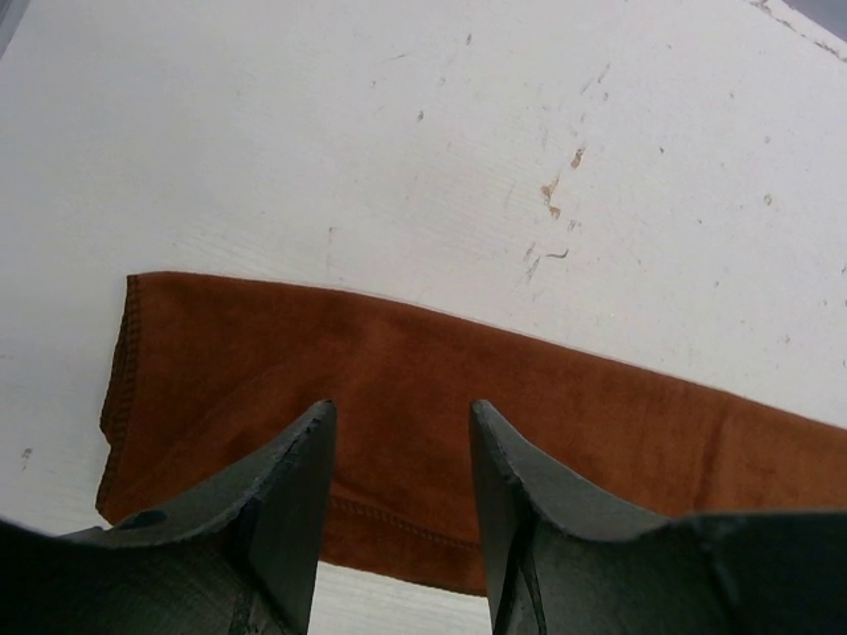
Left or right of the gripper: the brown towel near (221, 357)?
left
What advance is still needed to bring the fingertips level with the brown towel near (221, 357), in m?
0.08 meters
